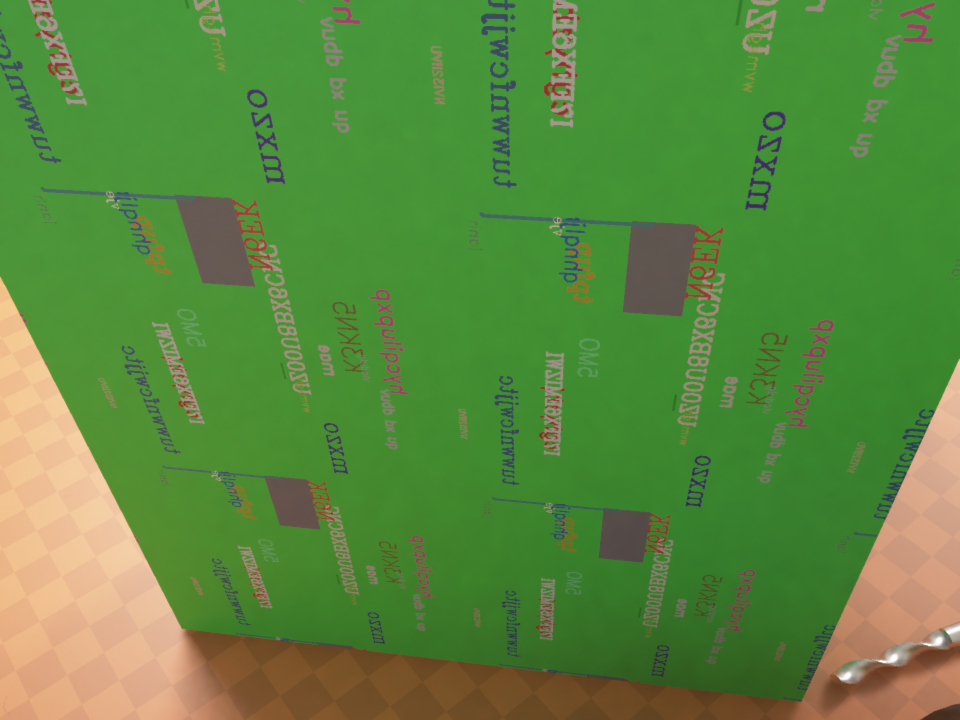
[request] Which sits closer to the camera, pixel column 869, row 478 or pixel column 737, row 301, in this frame? Tell me briefly.
[reply] The nearer one is pixel column 737, row 301.
[request] how far away is pixel column 630, row 299 from the camera in this shot
Roughly is fine. Tell me briefly.
[reply] Its depth is about 190 mm.
[request] What's the distance to pixel column 522, row 492 from the camera position? Roughly is fine. Tell me briefly.
[reply] Around 241 mm.
[request] How far from the camera would you say pixel column 628, row 282 is? Roughly is fine. Tell me briefly.
[reply] Close to 187 mm.
[request] Please compute the straight-line distance between pixel column 737, row 301 and pixel column 630, row 299. Roughly is fine. Tell me briefly.
[reply] Around 21 mm, point to point.
[request] Quick one: depth of pixel column 175, row 452? Roughly is fine. Tell me briefly.
[reply] About 250 mm.
[request] Could you estimate how far pixel column 686, row 555 is from the camera? Roughly is fine. Tell me briefly.
[reply] Depth: 250 mm.
